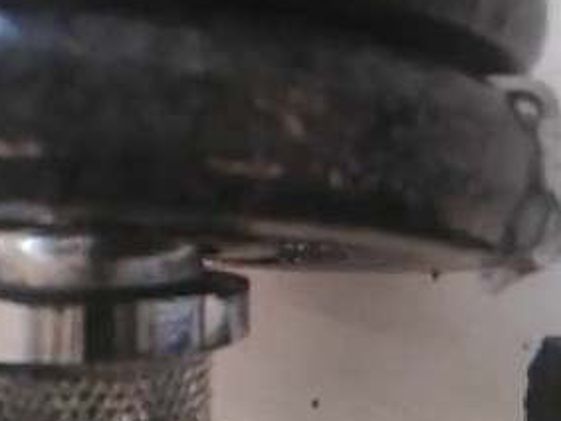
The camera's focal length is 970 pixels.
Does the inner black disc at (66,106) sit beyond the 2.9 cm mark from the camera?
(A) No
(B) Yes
B
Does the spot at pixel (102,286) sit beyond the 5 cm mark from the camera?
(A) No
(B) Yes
B
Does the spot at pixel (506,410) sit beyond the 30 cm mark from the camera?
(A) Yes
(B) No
B
